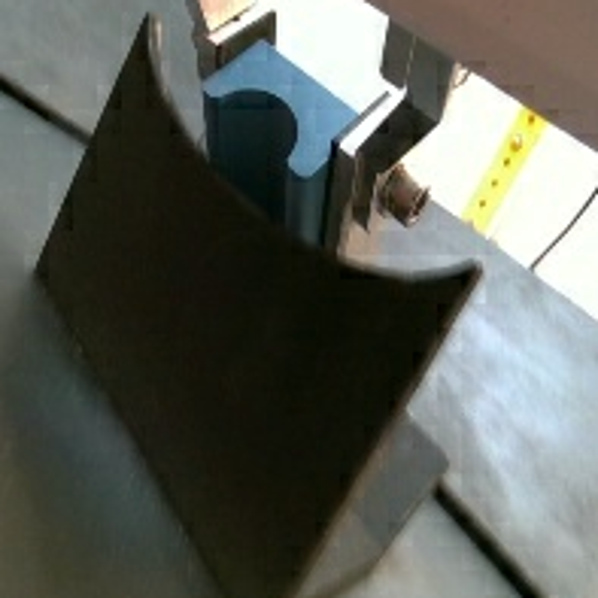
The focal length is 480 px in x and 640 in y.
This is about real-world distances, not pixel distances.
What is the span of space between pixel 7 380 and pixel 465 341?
32.6cm

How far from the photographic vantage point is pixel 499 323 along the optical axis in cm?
38.3

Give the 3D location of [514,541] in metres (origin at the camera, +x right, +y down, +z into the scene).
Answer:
(0.125, 0.106, 0.285)

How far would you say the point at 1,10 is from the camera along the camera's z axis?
31.0cm

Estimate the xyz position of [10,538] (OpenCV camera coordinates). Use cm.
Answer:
(-5.0, 3.1, 7.7)

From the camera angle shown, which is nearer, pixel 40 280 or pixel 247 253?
pixel 247 253

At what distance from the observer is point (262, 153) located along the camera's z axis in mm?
132

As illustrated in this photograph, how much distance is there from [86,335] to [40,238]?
0.061m

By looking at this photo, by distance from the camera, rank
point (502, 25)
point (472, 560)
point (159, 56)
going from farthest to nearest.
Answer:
point (472, 560), point (159, 56), point (502, 25)

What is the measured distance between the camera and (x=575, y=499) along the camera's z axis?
304 mm

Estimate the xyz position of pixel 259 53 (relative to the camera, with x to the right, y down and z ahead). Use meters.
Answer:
(-0.011, -0.050, 0.130)

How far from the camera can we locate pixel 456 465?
1.012 ft

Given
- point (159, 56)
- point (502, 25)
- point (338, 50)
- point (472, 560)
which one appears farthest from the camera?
point (338, 50)

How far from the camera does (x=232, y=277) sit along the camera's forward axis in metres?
0.118

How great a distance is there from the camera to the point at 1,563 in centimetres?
7.2

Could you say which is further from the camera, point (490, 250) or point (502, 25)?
point (490, 250)

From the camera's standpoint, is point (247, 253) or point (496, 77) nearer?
point (496, 77)

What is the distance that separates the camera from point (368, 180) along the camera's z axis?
108mm

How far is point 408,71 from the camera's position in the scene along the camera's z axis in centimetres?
10.2

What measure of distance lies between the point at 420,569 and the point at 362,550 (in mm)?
60

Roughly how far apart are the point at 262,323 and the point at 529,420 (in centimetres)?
28.2

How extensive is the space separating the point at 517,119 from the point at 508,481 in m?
0.316

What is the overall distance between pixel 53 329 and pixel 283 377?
7.6 centimetres
